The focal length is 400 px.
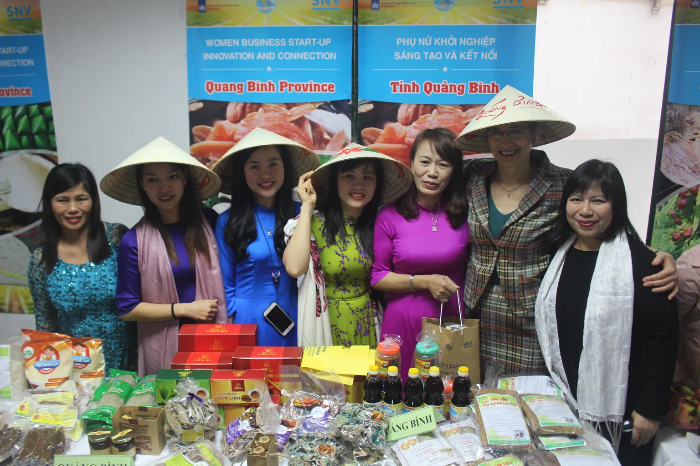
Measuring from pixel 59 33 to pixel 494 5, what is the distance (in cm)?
286

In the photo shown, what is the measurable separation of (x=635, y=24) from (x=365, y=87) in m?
1.69

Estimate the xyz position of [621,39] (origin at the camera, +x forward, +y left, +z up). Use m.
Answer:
(2.48, -1.68, 1.20)

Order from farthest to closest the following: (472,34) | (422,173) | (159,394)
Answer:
(472,34)
(422,173)
(159,394)

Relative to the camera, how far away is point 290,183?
218 cm

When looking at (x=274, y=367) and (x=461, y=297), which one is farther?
(x=461, y=297)

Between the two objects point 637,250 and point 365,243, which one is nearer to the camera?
point 637,250

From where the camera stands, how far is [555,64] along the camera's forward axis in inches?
98.4

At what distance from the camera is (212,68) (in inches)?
103

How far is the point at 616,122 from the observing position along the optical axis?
256 centimetres

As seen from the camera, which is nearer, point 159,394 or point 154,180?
point 159,394

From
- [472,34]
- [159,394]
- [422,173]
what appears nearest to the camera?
[159,394]

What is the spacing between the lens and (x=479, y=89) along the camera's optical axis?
2551 millimetres

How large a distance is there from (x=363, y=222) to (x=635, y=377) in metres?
1.35

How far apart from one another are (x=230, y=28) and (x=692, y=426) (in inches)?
123

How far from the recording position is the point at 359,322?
206 cm

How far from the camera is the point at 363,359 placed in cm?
153

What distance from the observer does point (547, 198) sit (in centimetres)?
174

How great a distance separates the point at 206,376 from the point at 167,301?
0.70 m

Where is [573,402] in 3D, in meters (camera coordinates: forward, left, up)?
(1.59, -0.89, -0.68)

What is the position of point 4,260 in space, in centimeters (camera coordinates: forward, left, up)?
(304, 262, -21)

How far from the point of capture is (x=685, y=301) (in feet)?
5.31

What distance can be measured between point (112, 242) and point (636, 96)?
10.5ft
